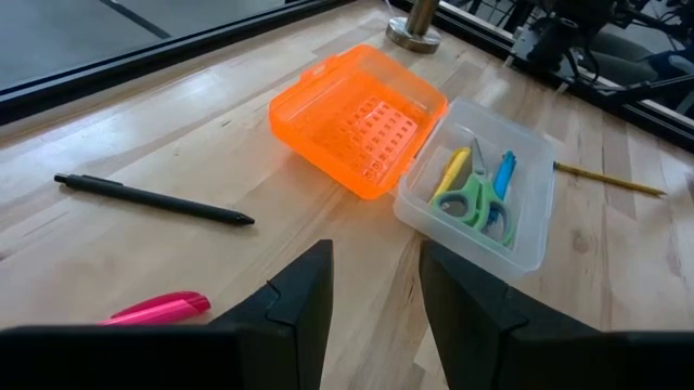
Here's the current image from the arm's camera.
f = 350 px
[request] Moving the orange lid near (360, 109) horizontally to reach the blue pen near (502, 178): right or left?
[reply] right
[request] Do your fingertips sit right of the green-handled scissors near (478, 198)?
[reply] No.
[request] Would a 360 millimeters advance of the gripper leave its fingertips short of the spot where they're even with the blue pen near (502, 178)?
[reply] No.
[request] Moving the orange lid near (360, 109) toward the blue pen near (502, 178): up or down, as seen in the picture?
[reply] down
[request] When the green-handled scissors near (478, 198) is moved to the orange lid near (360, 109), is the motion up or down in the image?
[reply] up
